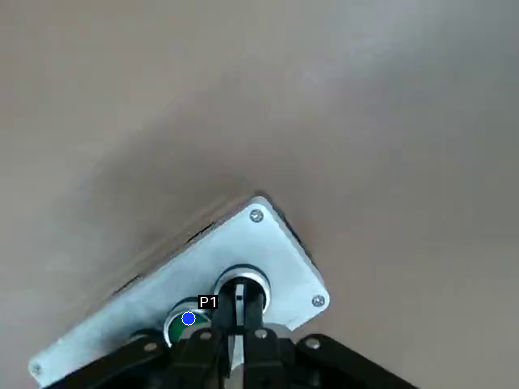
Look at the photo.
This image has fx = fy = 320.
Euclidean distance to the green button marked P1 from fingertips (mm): 29
